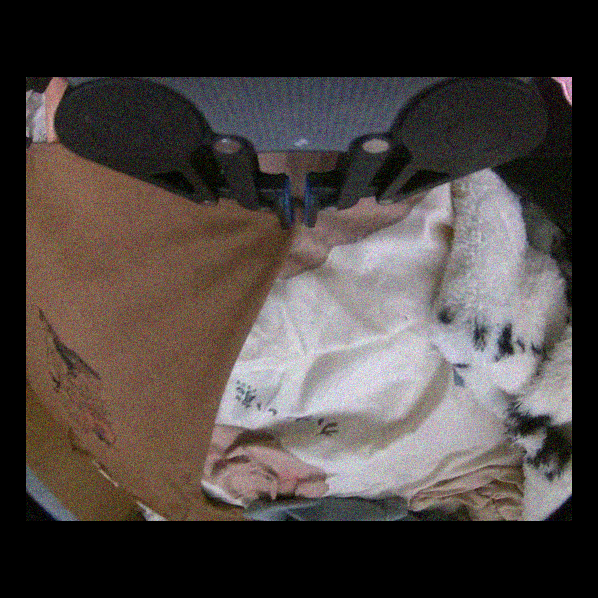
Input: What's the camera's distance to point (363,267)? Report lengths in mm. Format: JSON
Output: {"estimate_mm": 142}
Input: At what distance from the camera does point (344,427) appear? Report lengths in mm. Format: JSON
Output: {"estimate_mm": 171}
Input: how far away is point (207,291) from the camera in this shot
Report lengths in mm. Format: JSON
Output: {"estimate_mm": 173}
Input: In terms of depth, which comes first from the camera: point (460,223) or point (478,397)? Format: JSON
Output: {"estimate": "point (460,223)"}
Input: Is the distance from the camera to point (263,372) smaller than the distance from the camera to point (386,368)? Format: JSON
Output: {"estimate": false}
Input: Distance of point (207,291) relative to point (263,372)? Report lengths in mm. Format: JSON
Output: {"estimate_mm": 75}
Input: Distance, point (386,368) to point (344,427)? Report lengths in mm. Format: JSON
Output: {"estimate_mm": 64}
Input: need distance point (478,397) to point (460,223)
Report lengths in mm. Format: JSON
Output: {"estimate_mm": 118}
